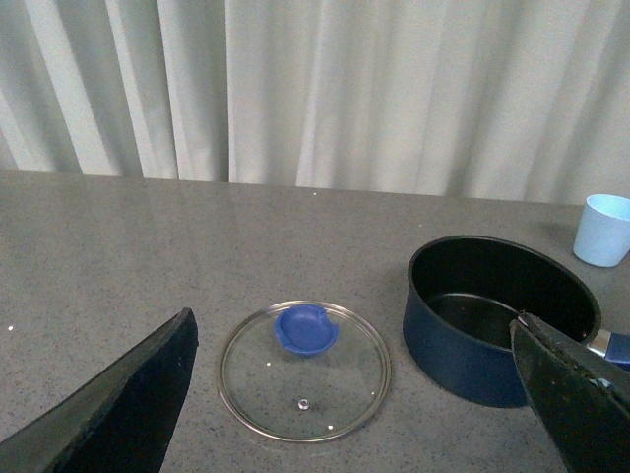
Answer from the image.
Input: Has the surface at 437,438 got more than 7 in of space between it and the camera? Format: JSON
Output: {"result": true}
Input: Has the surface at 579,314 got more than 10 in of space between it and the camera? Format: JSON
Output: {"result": true}
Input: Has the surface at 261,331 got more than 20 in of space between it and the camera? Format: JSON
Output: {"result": false}
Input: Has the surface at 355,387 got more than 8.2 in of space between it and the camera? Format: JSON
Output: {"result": true}
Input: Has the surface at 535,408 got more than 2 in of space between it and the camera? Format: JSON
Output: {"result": true}
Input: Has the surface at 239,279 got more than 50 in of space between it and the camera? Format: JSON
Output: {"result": false}
